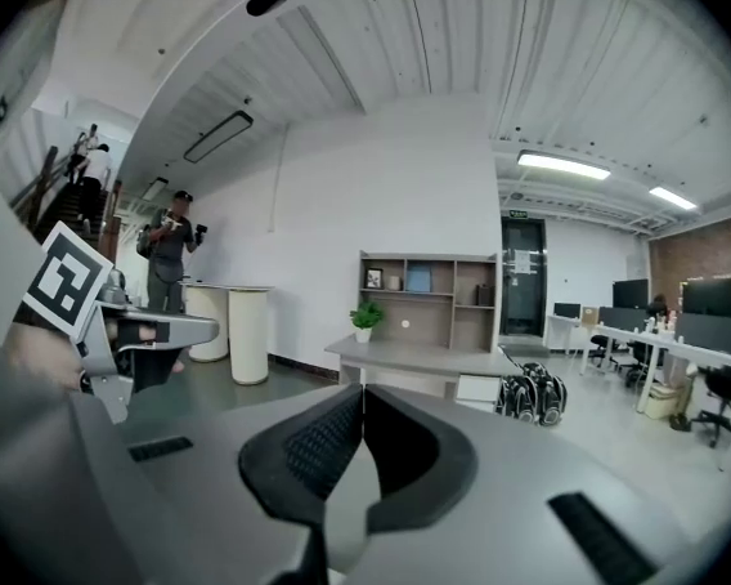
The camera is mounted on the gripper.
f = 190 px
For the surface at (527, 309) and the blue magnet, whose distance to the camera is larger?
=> can't see any blue magnet
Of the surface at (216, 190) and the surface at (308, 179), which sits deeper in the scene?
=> surface at (216, 190)
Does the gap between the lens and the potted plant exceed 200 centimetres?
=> no
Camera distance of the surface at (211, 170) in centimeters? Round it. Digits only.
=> 228
